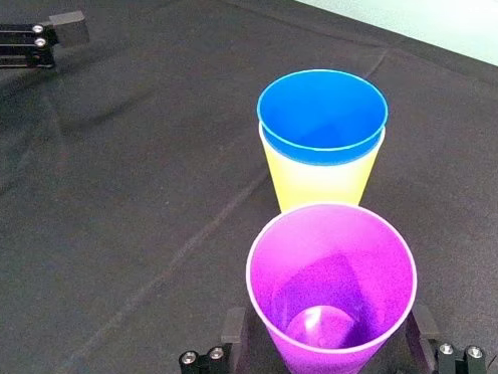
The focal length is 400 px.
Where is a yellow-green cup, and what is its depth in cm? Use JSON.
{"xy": [317, 183], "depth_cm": 19.4}
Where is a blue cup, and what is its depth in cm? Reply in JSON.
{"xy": [321, 115], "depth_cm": 22.7}
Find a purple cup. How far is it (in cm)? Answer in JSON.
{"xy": [329, 287], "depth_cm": 20.4}
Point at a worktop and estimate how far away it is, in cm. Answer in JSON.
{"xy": [117, 206], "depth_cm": 27.2}
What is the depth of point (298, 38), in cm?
42.0
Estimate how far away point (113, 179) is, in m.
0.289
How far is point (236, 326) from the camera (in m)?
0.160
